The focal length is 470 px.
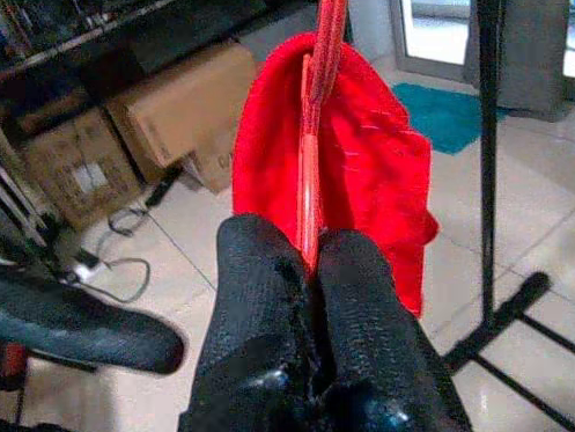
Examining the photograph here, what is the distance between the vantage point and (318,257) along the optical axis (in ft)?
0.269

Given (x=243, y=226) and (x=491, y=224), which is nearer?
(x=243, y=226)

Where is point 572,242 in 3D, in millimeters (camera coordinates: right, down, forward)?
(598, 55, 1011)

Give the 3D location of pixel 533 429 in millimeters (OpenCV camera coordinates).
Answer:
(407, 352, 801)

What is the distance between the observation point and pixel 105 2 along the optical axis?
1230 mm

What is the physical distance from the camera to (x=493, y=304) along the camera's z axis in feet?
2.922

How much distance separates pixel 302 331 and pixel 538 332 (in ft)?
3.226

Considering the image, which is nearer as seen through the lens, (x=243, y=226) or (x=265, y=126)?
(x=243, y=226)

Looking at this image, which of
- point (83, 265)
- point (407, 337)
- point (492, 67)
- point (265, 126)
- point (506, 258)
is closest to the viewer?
point (407, 337)

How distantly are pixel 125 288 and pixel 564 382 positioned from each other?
1.051 meters

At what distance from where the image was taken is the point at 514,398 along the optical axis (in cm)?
83.8

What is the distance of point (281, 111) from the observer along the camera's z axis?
0.132 metres

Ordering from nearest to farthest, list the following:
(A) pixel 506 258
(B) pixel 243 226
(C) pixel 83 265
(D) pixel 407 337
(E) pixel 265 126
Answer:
(D) pixel 407 337 < (B) pixel 243 226 < (E) pixel 265 126 < (A) pixel 506 258 < (C) pixel 83 265

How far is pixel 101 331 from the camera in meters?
0.150

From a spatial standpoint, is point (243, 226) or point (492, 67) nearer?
point (243, 226)

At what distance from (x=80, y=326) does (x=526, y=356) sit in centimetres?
91.4

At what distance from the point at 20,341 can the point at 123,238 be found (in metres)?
1.423

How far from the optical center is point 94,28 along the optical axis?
3.849 feet

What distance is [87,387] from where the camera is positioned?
109.0 cm

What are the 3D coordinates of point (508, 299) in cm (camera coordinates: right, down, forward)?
(44.2, 16.6, 96.0)

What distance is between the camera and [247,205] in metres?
0.136

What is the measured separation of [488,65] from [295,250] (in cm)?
71.8

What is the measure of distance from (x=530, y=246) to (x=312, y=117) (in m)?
1.044
